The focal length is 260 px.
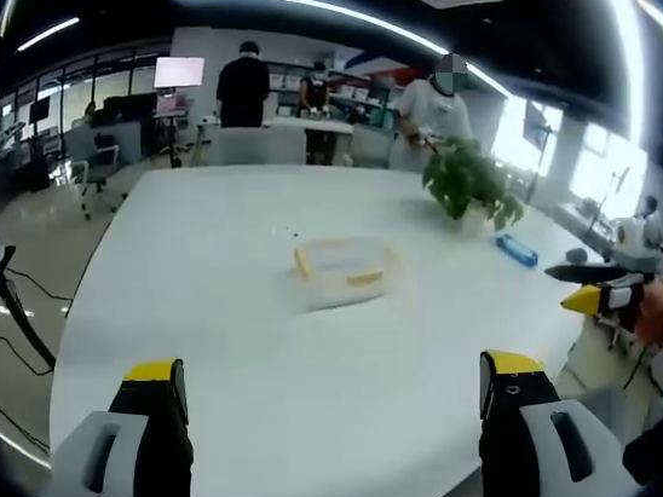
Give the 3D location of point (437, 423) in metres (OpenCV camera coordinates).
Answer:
(0.140, 0.235, 0.261)

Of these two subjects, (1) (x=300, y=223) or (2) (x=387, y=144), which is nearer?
(1) (x=300, y=223)

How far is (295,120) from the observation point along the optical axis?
10.600ft

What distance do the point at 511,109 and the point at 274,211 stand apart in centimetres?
590.9

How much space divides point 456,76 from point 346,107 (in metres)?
3.924

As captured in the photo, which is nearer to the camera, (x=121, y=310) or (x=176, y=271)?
(x=121, y=310)

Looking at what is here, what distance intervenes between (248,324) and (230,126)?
2320mm

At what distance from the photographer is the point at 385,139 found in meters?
2.623

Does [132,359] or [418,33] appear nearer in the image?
[132,359]

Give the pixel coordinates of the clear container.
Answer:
(345, 271)

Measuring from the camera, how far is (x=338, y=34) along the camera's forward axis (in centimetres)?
378.7

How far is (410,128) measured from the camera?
1.435m

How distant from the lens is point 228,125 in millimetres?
2098

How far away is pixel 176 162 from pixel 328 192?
10.401 feet

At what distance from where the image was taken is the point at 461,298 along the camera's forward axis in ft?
1.635

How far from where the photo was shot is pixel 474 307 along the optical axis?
47.5 cm

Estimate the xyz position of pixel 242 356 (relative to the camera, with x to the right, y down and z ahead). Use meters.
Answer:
(-0.122, 0.149, 0.316)

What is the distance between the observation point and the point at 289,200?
78.0 cm
